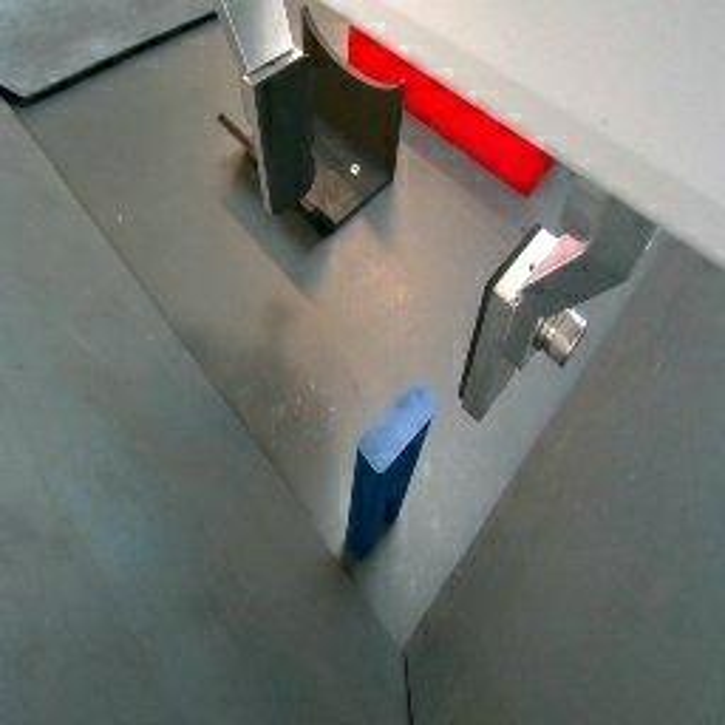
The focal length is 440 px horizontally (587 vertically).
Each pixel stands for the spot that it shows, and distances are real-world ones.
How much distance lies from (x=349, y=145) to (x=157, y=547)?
0.326 metres

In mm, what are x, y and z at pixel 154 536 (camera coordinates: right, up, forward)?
(-87, -57, 191)

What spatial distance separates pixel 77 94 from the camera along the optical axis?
44.3 centimetres

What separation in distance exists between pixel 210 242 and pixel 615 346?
322 mm

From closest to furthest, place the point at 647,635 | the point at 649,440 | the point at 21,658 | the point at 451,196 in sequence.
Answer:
the point at 21,658, the point at 647,635, the point at 649,440, the point at 451,196

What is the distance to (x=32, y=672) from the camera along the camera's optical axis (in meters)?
0.134

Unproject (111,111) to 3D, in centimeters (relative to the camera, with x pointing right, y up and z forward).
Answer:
(-24.0, 18.7, 43.4)

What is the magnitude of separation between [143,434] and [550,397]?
27.1cm

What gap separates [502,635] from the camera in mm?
211

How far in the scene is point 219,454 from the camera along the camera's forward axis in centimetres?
25.3

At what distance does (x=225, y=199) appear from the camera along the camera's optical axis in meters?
0.391

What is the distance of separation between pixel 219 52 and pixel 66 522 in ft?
1.456

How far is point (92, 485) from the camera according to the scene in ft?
0.622

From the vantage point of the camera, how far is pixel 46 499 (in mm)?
173

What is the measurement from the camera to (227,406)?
0.305 metres

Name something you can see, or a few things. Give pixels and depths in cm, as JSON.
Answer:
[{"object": "fixture", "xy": [329, 151], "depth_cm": 41.6}, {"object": "board", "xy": [454, 117], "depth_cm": 43.0}]

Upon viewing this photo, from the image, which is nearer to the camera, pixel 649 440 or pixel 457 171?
pixel 649 440

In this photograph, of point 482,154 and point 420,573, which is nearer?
point 420,573
